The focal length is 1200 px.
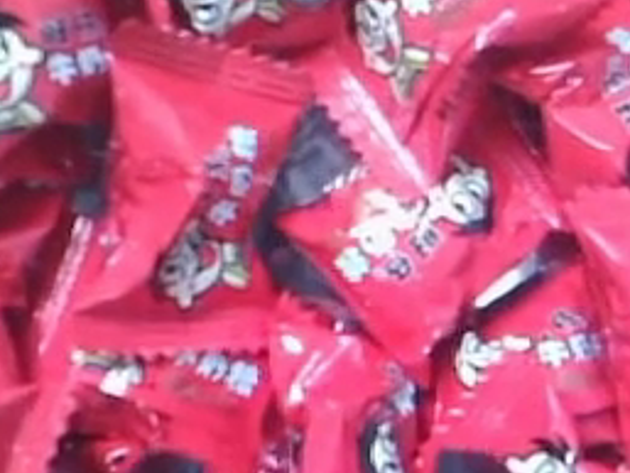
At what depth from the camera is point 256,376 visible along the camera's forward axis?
0.17 metres

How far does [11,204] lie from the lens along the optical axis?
0.16m

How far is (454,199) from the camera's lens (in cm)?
16.3

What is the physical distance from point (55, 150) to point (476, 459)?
0.08 metres

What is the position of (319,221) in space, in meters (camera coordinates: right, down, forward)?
(0.001, -0.002, 0.166)

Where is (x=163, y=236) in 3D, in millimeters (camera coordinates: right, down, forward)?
(-19, 0, 152)

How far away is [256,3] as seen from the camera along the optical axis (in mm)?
159

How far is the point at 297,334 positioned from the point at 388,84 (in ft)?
0.12

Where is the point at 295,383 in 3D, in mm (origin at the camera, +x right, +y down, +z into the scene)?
(-3, 20, 161)

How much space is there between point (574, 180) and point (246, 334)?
5.0cm

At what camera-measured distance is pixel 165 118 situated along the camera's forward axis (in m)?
0.15

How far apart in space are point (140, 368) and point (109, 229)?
1.9 cm

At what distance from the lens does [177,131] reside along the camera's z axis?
15.2 cm

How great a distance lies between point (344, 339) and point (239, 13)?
4.6cm

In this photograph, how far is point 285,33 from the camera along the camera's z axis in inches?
6.41

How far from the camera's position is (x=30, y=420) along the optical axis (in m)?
0.15

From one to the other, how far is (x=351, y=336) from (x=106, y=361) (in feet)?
0.11

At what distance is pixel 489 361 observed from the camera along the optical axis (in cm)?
16.4
